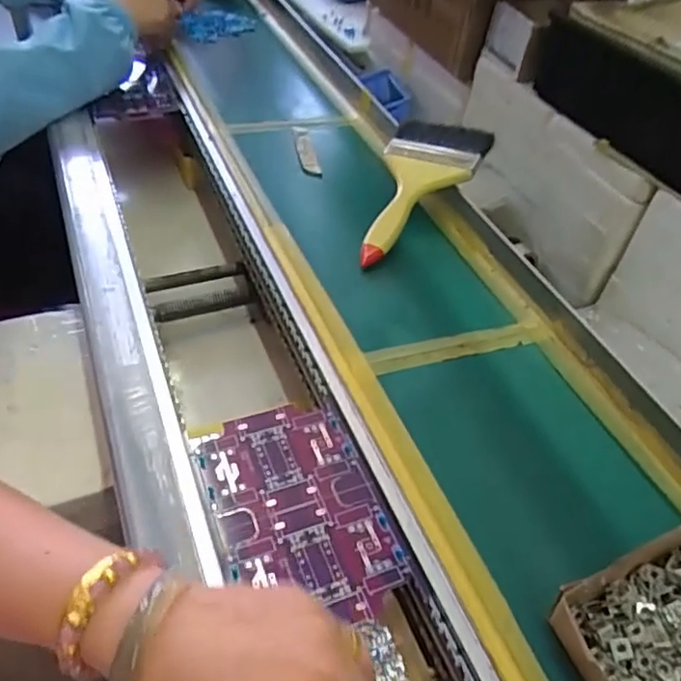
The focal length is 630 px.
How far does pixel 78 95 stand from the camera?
0.763m

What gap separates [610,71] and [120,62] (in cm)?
57.3

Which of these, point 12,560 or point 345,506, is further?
point 345,506

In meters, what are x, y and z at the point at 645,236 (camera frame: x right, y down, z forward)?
(0.293, -0.099, 0.602)

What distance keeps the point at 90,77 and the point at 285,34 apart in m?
0.347

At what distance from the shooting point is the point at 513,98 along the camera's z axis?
0.729 m

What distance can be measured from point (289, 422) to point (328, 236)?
47.9cm

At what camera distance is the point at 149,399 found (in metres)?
0.447

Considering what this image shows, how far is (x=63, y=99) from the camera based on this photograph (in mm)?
754

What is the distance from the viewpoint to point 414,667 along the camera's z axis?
44.0 cm

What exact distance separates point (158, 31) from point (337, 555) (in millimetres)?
783

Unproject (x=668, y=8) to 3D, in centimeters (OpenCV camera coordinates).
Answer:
(34.0, -34.4, 64.9)

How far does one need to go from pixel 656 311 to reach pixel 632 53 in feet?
0.770

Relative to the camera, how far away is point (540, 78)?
2.222 ft

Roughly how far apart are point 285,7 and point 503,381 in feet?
2.727

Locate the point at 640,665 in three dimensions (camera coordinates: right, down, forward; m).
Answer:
(0.157, 0.170, 0.329)

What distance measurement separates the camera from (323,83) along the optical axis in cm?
84.8

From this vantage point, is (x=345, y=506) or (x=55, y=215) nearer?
(x=345, y=506)

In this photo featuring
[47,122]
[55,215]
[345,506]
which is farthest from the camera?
[55,215]

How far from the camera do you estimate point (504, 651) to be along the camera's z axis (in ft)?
1.144

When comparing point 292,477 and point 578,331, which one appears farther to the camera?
point 578,331

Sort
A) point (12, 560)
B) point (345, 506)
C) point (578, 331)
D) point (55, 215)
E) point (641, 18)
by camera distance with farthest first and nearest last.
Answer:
point (55, 215)
point (641, 18)
point (578, 331)
point (345, 506)
point (12, 560)

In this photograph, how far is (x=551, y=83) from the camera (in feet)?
2.186
